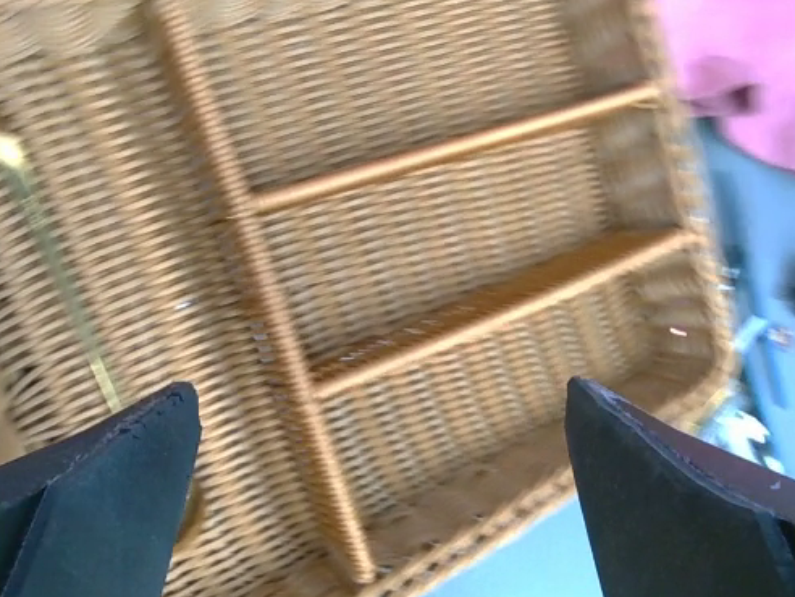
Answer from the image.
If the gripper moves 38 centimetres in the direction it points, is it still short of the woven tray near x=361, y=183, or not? No.
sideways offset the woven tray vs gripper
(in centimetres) Left 0.9 centimetres.
